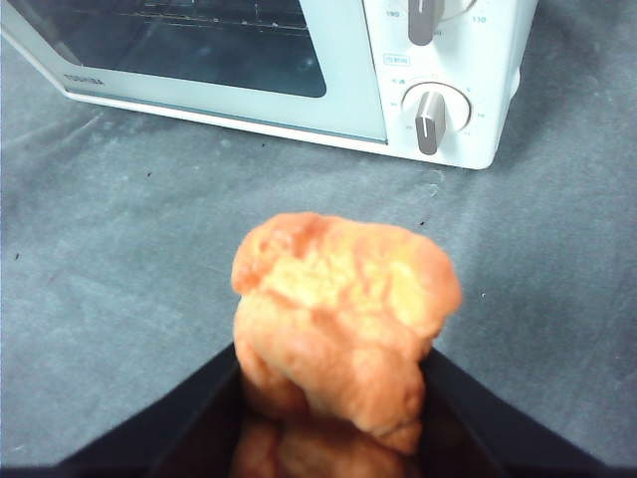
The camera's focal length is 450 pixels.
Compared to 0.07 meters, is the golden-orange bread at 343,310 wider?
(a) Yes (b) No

b

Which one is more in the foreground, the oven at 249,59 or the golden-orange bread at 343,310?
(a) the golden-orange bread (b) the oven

a

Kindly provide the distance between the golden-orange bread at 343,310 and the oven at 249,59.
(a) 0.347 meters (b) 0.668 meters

a

